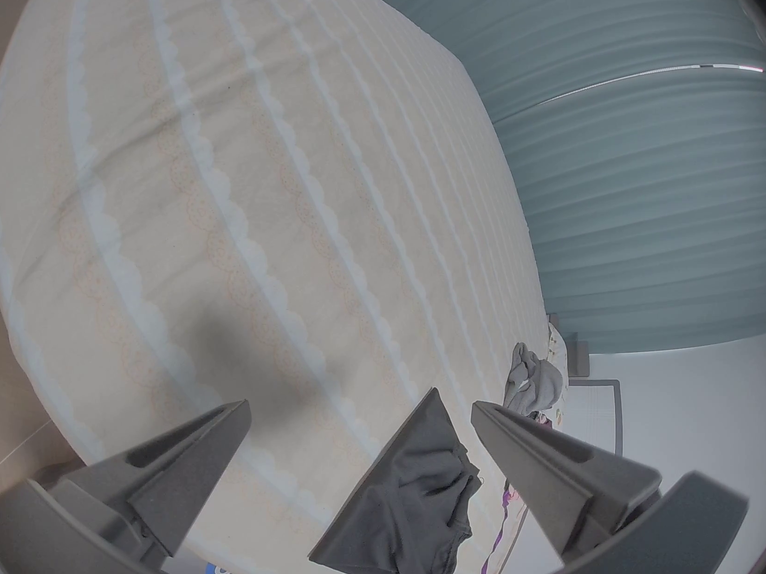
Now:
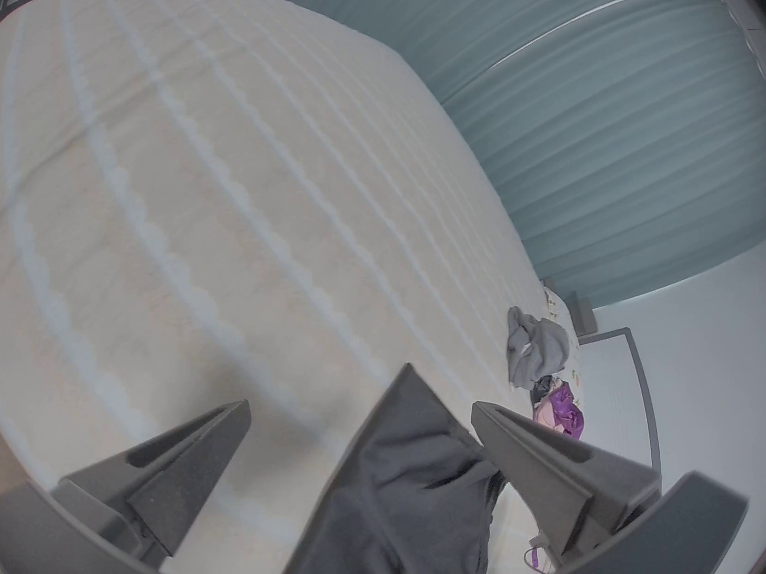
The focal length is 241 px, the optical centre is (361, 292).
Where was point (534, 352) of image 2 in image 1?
[530, 390]
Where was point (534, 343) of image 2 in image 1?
[532, 381]
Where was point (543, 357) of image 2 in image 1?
[537, 395]
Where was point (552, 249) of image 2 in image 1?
[564, 288]
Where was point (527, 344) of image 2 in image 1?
[525, 380]
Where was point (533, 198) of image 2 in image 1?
[558, 235]
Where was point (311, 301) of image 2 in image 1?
[376, 329]
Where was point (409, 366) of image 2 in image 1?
[435, 390]
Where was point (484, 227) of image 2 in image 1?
[511, 262]
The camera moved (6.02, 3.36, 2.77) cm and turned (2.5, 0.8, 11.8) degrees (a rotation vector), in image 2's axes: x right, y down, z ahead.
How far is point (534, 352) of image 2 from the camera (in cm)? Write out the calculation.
Match in image 1: (530, 390)
Lens distortion: too large to triangulate
Estimated depth ≈ 43.8 cm
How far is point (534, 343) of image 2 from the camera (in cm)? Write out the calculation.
Match in image 1: (532, 381)
Lens distortion: too large to triangulate
Estimated depth ≈ 46.8 cm
